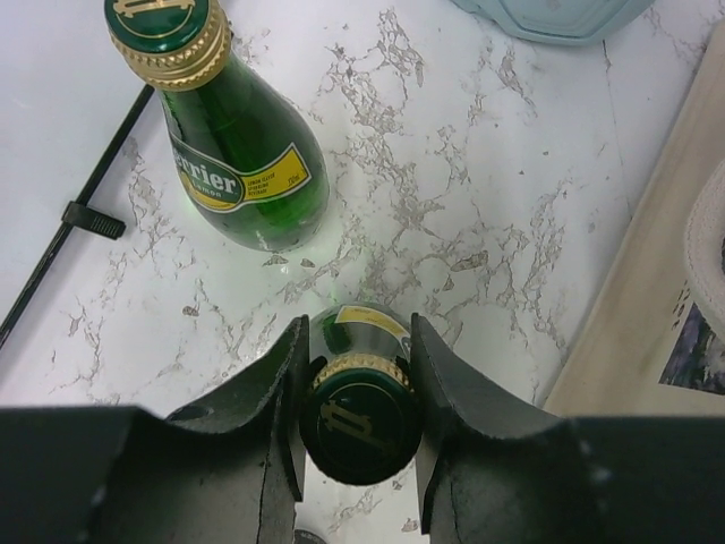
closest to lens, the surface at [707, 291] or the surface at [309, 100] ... The surface at [707, 291]
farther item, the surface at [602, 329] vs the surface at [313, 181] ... The surface at [602, 329]
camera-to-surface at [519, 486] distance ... 31 millimetres
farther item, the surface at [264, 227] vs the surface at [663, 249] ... The surface at [663, 249]
